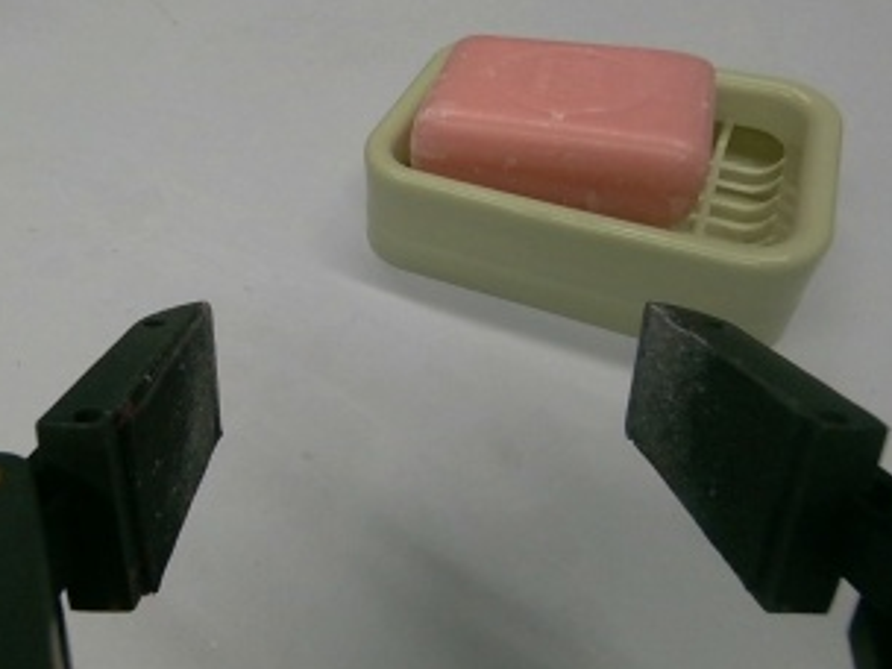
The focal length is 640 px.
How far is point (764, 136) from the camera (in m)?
0.193
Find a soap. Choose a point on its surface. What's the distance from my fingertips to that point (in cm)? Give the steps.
Where the fingertips would meet: at (422, 359), depth ≈ 11.2 cm
Soap: at (564, 110), depth ≈ 16.6 cm
Forward = object depth - fingertip depth = 16.6 - 11.2 = 5.4 cm
Right of the fingertips ≈ 4.2 cm
Down from the fingertips ≈ -6.2 cm
Straight-line distance = √(forward² + right² + down²) = √(5.4² + 4.2² + (-6.2)²) = 9.2 cm
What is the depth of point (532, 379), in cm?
16.9
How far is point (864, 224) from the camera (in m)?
0.194
